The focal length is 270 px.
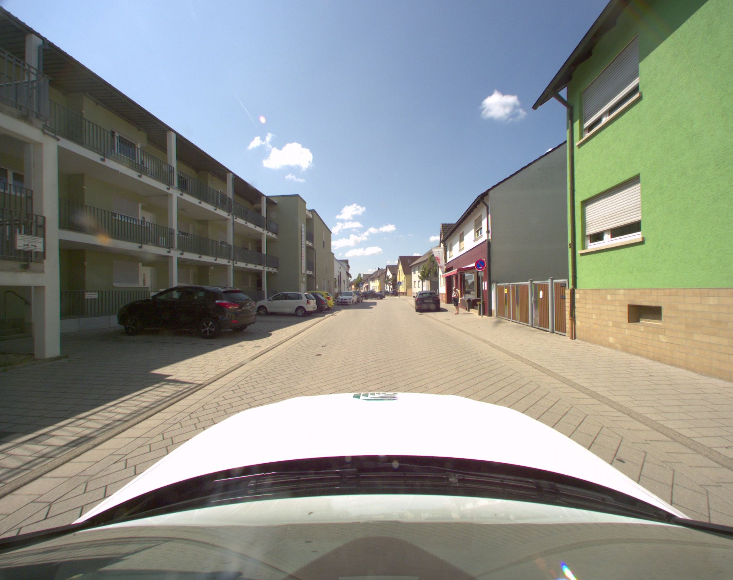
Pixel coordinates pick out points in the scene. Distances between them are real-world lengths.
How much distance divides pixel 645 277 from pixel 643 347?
4.57 ft

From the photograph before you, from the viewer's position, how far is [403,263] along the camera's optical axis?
67.9 metres

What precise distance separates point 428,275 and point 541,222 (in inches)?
1063

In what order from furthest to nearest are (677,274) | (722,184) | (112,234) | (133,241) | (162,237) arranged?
(162,237) → (133,241) → (112,234) → (677,274) → (722,184)

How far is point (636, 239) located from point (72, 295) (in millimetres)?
16488

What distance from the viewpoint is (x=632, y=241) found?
5775mm

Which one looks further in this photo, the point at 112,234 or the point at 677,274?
the point at 112,234

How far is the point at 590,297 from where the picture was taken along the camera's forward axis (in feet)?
23.0

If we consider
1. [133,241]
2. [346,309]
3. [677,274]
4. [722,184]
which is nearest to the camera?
[722,184]

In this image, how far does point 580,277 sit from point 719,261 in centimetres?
318

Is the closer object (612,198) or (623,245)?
(623,245)

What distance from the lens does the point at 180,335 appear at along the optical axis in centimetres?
904

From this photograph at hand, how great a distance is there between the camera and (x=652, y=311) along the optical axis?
552 cm

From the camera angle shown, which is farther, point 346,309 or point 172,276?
point 346,309

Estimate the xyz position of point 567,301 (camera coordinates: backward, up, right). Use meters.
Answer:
(-7.94, -0.37, 5.67)

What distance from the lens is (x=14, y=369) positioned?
5.17m

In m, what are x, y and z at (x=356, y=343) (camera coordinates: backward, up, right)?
(-7.71, -1.52, -0.43)

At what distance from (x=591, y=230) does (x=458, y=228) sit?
15.6 meters

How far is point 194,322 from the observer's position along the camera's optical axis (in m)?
8.73

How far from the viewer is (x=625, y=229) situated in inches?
257

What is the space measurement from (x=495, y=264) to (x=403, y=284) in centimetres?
5245

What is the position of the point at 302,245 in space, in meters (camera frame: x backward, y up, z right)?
(-26.09, 3.97, -6.61)

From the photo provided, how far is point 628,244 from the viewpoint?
5910 mm
